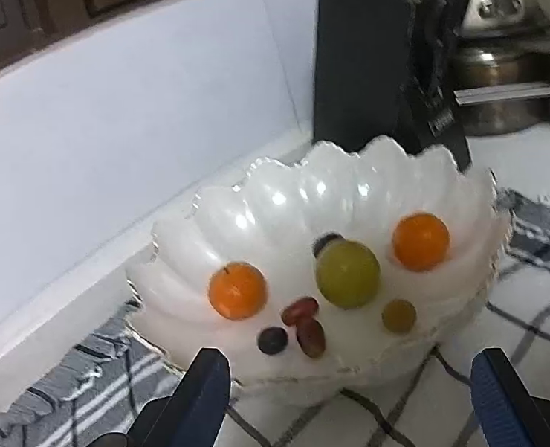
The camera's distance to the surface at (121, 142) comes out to 16.0 inches.
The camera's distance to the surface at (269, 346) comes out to 12.0 inches.
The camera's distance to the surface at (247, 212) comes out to 16.8 inches.
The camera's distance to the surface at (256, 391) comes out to 8.7 inches.
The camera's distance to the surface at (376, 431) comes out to 9.5 inches.
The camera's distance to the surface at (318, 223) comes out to 16.6 inches.
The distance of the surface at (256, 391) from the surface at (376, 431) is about 3.1 inches.
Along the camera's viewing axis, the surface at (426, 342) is 8.4 inches out.
